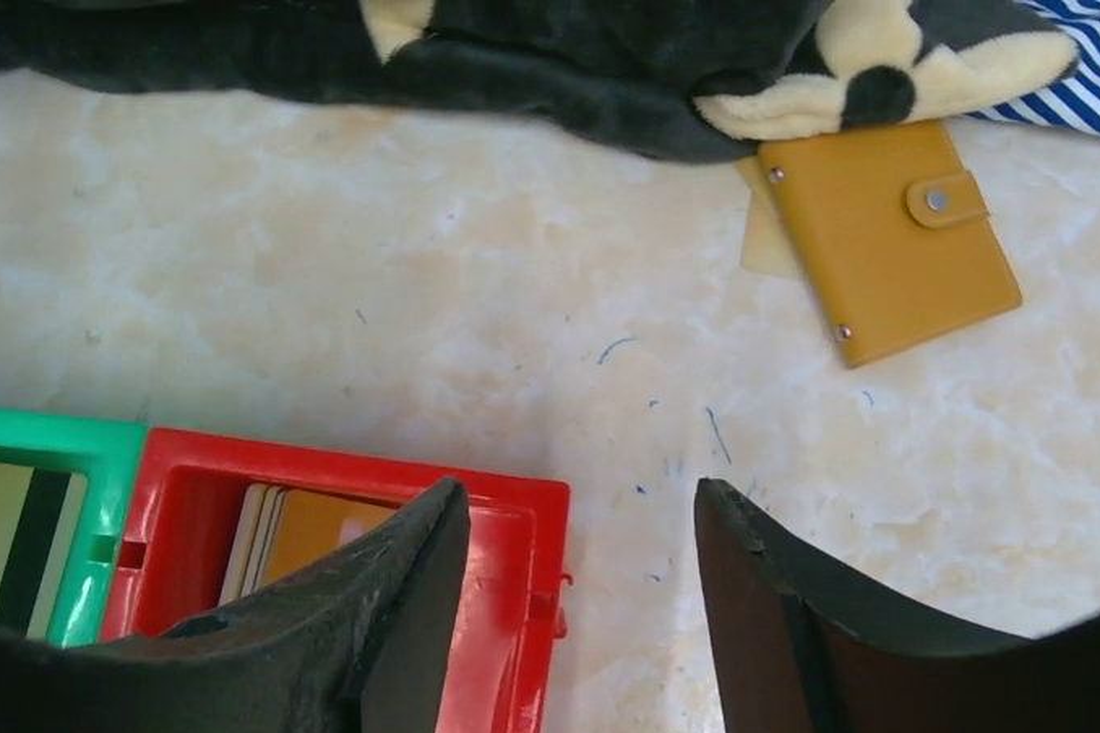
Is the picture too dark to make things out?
No, the scene is lit well enough to see the objects clearly.
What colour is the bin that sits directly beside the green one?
The bin next to the green one is red.
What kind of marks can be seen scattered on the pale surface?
There are small blue, pen-like lines and specks scattered on it.
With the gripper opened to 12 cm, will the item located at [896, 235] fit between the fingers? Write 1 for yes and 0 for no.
1
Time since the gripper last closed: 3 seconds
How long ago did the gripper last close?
The gripper last closed 3 seconds ago.
